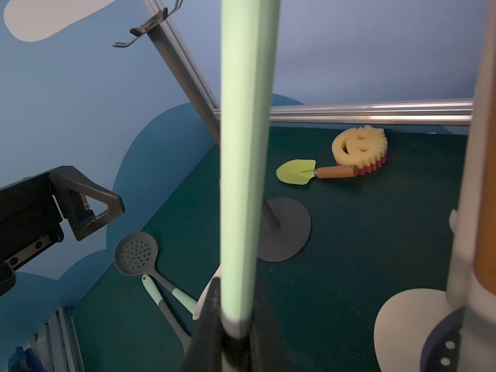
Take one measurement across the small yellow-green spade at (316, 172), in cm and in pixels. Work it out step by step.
Real size: about 18.5 cm
Endpoints: (276, 172), (357, 172)
Size in pixels = 357 - 276 = 81 px
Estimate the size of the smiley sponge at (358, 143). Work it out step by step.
Real size: about 9.7 cm
Endpoints: (353, 127), (368, 172)
Size in pixels = sqrt((368 - 353)^2 + (172 - 127)^2) = 47 px
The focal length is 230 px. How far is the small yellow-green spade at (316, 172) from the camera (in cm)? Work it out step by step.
Distance from the camera = focal length * real size / size in pixels = 230 * 18.5 / 81 = 52.5 cm
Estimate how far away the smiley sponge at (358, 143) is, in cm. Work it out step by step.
Distance from the camera = focal length * real size / size in pixels = 230 * 9.7 / 47 = 47.5 cm
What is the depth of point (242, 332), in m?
0.067
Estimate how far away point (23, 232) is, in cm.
17.8
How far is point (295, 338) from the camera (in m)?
0.334
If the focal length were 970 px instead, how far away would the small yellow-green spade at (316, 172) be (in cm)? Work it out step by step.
Distance from the camera = focal length * real size / size in pixels = 970 * 18.5 / 81 = 221.5 cm
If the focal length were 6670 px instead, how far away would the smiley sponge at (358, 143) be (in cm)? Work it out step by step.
Distance from the camera = focal length * real size / size in pixels = 6670 * 9.7 / 47 = 1376.6 cm
